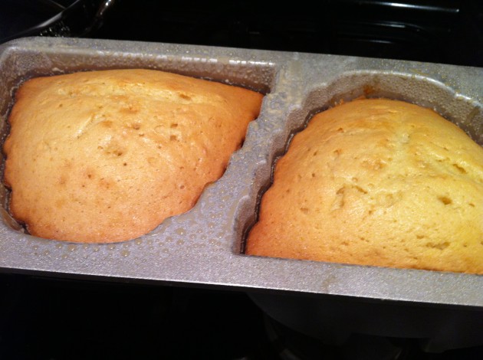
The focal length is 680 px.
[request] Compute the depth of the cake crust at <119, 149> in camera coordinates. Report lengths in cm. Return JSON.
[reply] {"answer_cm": 40.7}
